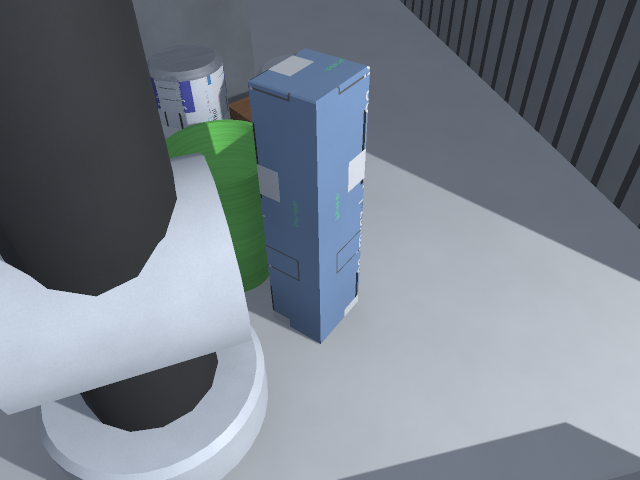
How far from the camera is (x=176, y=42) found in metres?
0.503

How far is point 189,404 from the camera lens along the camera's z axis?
0.273 m

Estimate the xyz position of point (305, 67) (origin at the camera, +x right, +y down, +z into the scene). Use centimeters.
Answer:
(-0.7, -8.4, 26.0)

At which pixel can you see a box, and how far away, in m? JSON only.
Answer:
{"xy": [311, 184], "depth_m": 0.266}

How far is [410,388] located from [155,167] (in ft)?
0.692

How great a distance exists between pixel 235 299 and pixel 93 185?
74mm

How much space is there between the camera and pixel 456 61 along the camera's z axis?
669 millimetres

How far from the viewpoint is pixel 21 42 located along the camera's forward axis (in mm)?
135

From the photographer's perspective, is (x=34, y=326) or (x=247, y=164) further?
(x=247, y=164)

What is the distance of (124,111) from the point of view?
0.546 ft

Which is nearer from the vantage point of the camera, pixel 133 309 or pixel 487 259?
pixel 133 309

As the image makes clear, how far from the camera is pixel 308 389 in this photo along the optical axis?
32.6 cm

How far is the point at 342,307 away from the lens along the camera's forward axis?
14.04 inches

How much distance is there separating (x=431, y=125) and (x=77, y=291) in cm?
43.4

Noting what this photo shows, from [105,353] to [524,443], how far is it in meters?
0.229

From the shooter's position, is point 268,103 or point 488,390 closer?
point 268,103

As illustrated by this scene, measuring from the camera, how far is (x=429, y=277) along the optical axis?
0.394 m

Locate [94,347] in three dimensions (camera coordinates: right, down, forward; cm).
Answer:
(-8.7, 4.1, 20.6)
